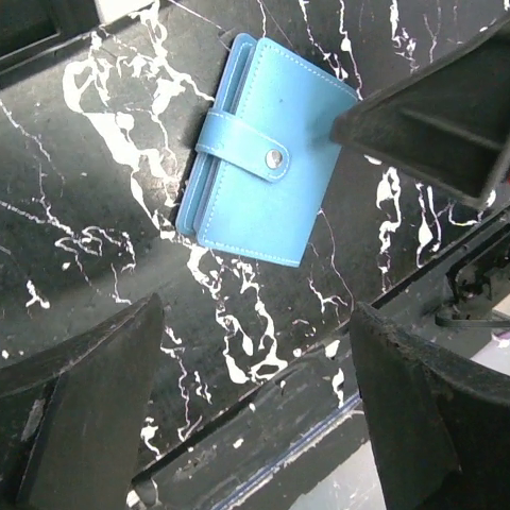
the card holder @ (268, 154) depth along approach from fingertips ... 9 centimetres.
